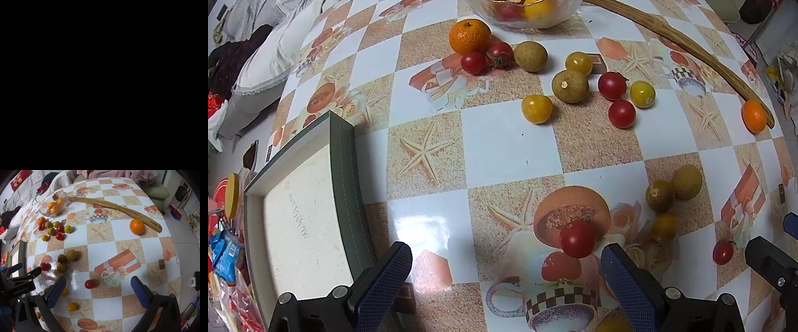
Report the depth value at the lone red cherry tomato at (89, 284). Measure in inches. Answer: 5.6 inches
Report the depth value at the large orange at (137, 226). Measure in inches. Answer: 5.9 inches
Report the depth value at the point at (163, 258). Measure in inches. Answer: 5.8 inches
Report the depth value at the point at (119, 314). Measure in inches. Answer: 5.2 inches
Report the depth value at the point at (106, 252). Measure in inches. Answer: 6.8 inches
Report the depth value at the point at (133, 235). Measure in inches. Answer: 6.8 inches
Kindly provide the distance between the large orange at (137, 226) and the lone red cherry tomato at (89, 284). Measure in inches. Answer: 6.4 inches
